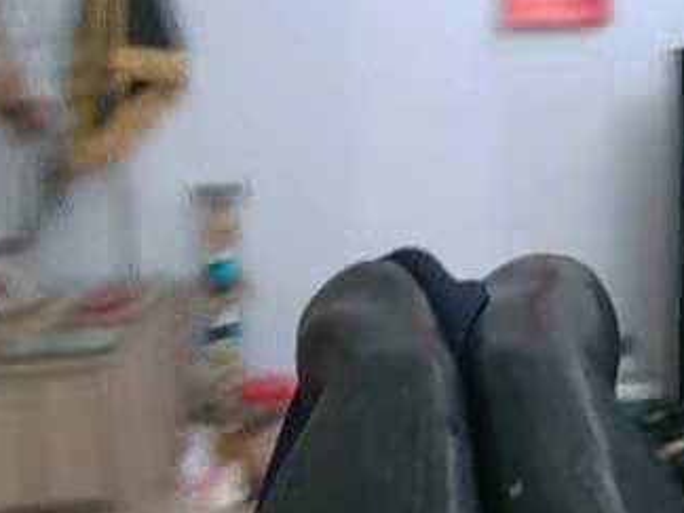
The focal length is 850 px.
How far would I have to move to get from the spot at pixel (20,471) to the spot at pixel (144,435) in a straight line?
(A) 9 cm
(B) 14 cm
(B)
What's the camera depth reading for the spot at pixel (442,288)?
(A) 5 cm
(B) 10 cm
(B)
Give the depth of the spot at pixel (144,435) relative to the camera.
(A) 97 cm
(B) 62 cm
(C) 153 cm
(A)
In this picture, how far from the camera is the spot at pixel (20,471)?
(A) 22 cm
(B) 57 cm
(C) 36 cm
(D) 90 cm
(D)
